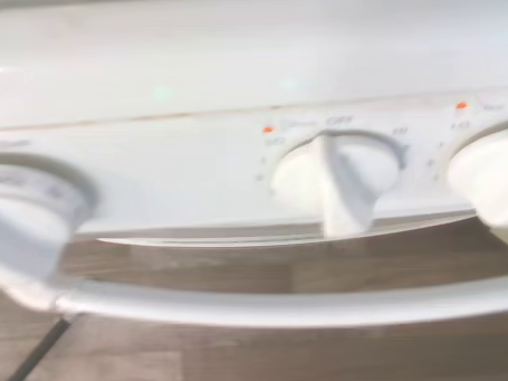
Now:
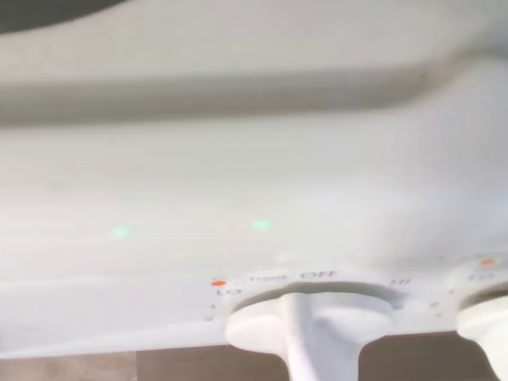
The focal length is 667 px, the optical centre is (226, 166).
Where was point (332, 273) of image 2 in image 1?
[349, 118]
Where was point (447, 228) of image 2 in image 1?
[427, 66]
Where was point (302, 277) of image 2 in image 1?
[327, 123]
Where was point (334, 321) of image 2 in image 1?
[352, 157]
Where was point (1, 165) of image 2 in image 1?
[126, 22]
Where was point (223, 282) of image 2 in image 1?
[271, 128]
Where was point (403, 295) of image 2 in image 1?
[404, 148]
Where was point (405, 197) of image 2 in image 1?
[395, 39]
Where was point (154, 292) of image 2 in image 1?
[222, 138]
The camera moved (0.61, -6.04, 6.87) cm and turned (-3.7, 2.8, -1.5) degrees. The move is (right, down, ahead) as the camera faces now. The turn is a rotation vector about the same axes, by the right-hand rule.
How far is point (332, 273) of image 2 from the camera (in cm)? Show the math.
Match in image 1: (349, 118)
Lens distortion: small
Without the rotation = (349, 118) rotated by (3.7, -2.8, 1.5) degrees = (318, 78)
Disparity in y = 78 − 273 = -195 px
Pixels from centre = 78 − 166 = -88 px
Depth = (focal length × move down − pixels from centre × move ahead) / disparity = (667 × (-6.04) − (-88) × 6.87) / (-195) = (-4028.68 − (-604.56)) / (-195) = -3424.12 / (-195) = 17.6 cm
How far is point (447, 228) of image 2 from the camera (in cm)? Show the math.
Match in image 1: (427, 66)
Lens distortion: small
Without the rotation = (427, 66) rotated by (3.7, -2.8, 1.5) degrees = (397, 28)
Disparity in y = 28 − 228 = -200 px
Pixels from centre = 28 − 166 = -138 px
Depth = (focal length × move down − pixels from centre × move ahead) / disparity = (667 × (-6.04) − (-138) × 6.87) / (-200) = (-4028.68 − (-948.06)) / (-200) = -3080.62 / (-200) = 15.4 cm
